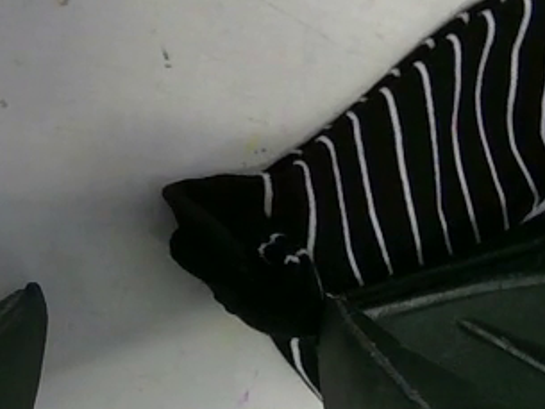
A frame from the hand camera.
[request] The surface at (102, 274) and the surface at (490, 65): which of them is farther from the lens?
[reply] The surface at (490, 65)
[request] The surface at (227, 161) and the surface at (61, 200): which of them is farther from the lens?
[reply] The surface at (227, 161)
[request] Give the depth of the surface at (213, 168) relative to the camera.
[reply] 165 mm
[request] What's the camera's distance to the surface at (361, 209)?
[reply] 188 mm
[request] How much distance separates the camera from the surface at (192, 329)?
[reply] 179 mm
